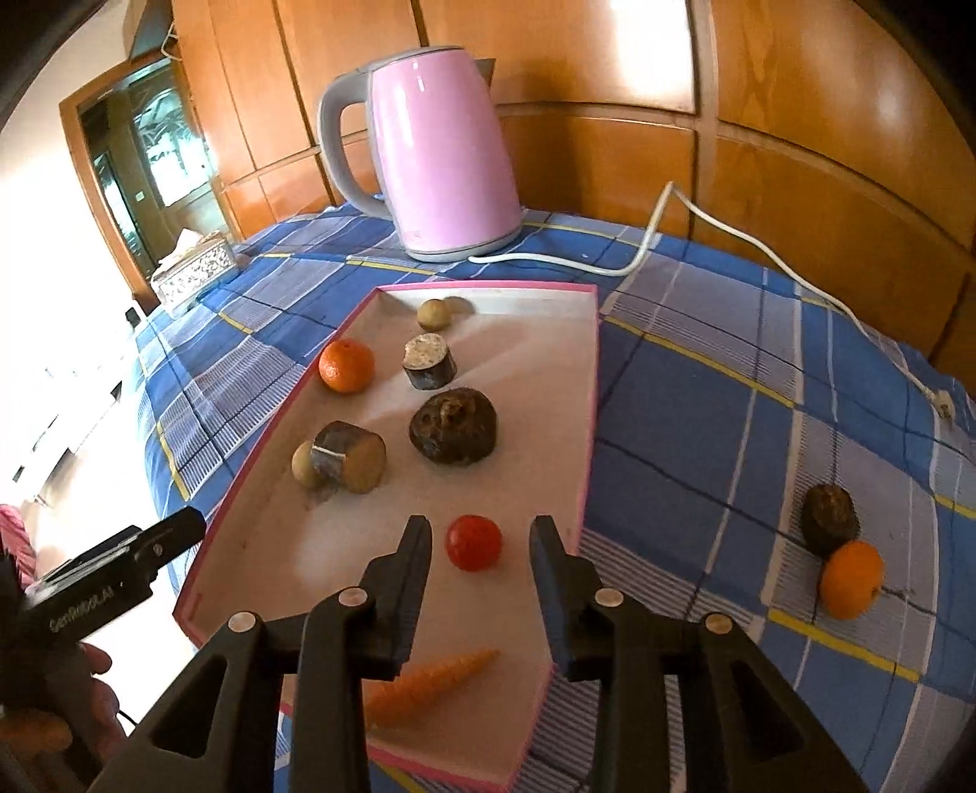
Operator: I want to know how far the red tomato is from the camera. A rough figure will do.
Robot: The range from the camera to the red tomato is 15 cm.
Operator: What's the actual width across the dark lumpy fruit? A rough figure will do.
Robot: The width of the dark lumpy fruit is 5 cm.
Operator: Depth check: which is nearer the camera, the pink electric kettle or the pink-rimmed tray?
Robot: Between the pink electric kettle and the pink-rimmed tray, the one closer to the camera is the pink-rimmed tray.
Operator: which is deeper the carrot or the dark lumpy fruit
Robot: Comparing the carrot with the dark lumpy fruit, the object at greater depth is the dark lumpy fruit.
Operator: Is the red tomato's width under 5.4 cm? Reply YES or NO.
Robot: YES
